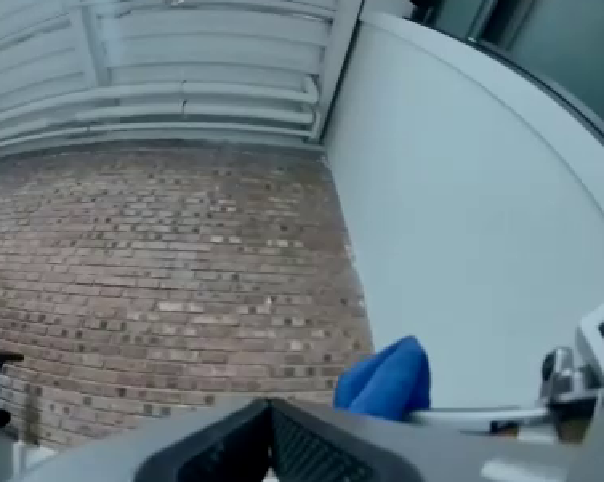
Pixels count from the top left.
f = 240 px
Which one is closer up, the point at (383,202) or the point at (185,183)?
The point at (383,202).
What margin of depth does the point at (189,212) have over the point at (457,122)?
Roughly 0.53 m.
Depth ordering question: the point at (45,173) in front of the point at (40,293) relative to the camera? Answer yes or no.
No.
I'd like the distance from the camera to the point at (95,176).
Roughly 1.29 m.
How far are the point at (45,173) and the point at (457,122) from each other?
Roughly 2.46 m.
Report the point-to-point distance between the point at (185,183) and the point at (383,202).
Roughly 1.18 m.
